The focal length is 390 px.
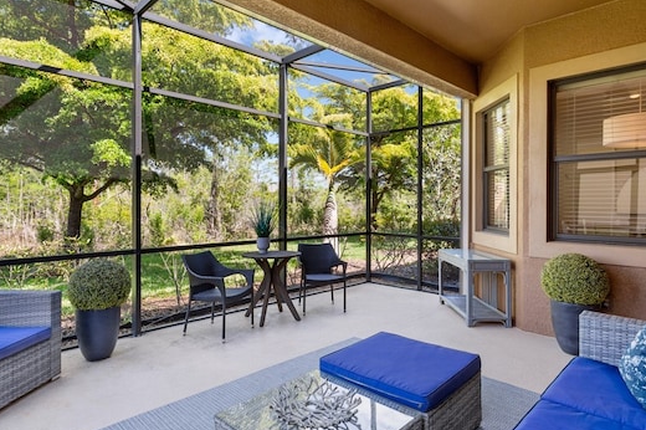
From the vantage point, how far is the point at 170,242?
170 inches

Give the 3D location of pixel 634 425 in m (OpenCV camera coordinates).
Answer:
(1.29, 0.87, 1.71)

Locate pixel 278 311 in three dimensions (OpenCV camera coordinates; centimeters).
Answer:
(-56, 120, 494)

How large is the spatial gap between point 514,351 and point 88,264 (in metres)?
3.90

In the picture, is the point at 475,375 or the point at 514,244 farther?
the point at 514,244

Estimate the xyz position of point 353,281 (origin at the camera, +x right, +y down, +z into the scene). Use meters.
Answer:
(0.50, 1.10, 6.61)

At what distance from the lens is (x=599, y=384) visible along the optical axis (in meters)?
2.04

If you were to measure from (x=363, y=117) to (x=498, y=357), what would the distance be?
4280 mm

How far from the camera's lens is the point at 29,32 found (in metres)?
3.30

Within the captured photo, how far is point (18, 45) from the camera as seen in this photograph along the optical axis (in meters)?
3.25

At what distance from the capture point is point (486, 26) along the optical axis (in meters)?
4.11

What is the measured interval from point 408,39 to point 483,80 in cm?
167

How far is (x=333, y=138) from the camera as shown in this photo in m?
6.22

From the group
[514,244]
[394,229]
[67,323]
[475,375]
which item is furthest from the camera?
[394,229]

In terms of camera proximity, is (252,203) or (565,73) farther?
(252,203)

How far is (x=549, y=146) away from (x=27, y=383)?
5.00 m

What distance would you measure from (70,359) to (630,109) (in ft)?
18.2

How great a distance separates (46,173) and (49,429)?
2.19 metres

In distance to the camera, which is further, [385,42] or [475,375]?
[385,42]

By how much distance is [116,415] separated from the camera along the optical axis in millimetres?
2485

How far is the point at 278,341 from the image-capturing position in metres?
3.90

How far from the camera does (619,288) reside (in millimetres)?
3717

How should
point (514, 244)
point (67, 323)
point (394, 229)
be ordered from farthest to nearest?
point (394, 229)
point (514, 244)
point (67, 323)
